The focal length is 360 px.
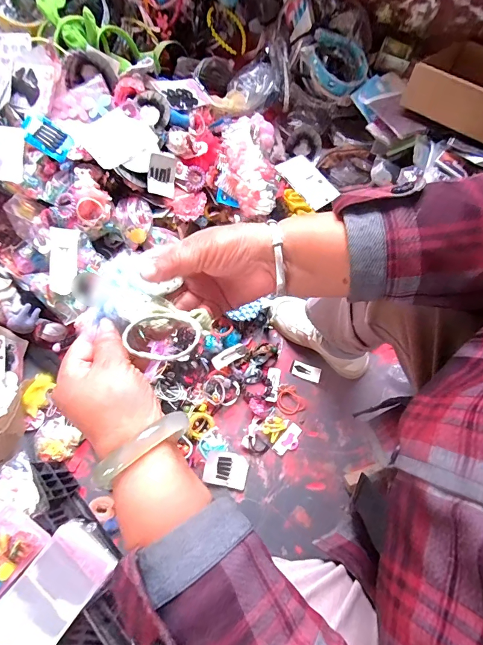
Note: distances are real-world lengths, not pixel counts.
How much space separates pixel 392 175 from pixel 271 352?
1.703 ft

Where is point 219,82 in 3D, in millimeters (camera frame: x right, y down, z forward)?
(-61, -670, 1005)

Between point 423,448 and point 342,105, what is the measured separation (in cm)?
92.7

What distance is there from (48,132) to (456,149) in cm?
85.1

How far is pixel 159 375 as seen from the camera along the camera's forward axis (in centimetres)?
70.2

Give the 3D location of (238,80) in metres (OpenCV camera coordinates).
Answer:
(-0.008, -0.672, 1.001)

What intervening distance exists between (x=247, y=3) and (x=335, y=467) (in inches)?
52.36

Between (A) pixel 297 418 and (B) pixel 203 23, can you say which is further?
(B) pixel 203 23

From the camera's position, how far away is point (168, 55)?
102.4 cm

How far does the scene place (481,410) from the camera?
212 millimetres

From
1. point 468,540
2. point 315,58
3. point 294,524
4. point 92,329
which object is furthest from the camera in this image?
point 315,58

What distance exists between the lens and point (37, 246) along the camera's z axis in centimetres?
73.8

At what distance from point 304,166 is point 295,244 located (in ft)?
2.18

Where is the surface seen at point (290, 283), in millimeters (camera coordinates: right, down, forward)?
(42, -34, 311)

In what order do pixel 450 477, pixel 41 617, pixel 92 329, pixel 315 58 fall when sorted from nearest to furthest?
1. pixel 450 477
2. pixel 92 329
3. pixel 41 617
4. pixel 315 58

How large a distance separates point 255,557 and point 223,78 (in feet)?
3.74

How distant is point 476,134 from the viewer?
0.78 metres

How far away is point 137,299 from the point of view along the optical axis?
0.30 m

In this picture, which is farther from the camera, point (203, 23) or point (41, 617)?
point (203, 23)

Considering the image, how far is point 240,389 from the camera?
30.30 inches

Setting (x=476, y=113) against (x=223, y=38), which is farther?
(x=223, y=38)

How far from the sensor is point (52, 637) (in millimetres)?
498

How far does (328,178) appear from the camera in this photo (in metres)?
0.89
